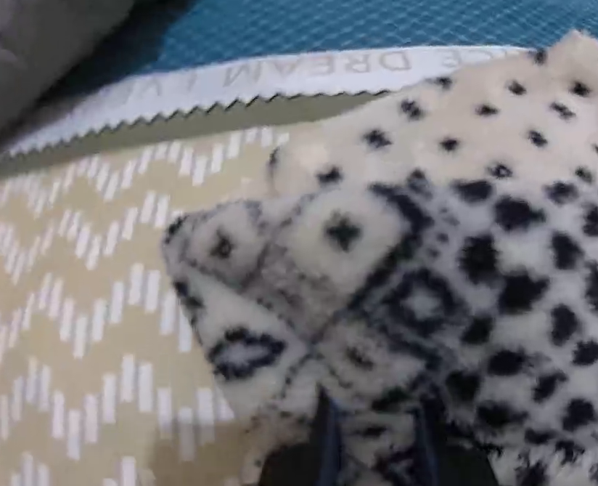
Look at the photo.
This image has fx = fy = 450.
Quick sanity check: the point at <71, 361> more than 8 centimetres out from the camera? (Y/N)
Y
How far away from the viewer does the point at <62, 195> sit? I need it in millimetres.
182 millimetres
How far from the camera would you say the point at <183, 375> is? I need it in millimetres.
131 millimetres
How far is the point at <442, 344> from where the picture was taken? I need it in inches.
4 inches
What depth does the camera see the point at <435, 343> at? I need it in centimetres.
10 centimetres
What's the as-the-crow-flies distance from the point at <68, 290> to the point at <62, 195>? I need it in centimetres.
5 centimetres
